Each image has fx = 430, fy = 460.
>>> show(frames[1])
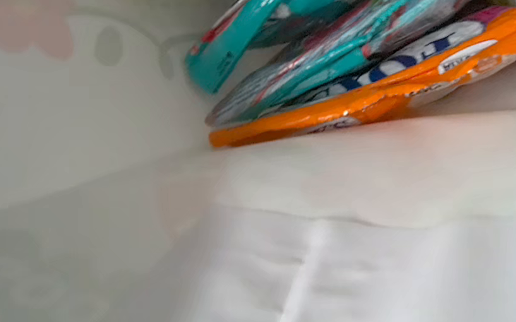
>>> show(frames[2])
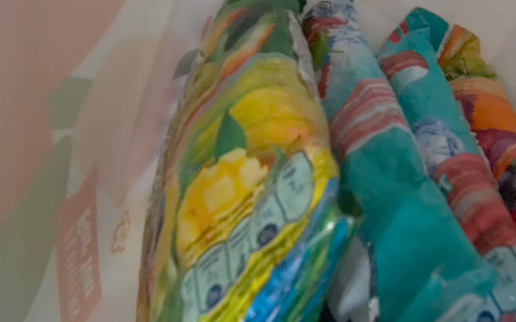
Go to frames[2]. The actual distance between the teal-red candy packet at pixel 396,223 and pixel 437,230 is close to 0.4 in.
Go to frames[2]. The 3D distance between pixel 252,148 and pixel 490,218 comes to 2.4 in.
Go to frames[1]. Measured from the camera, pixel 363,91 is 5.5 in away.
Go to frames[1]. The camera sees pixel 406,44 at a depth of 5.5 in.
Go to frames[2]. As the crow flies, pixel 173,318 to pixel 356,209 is 1.6 in.
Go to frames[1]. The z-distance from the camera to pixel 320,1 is 5.7 in.
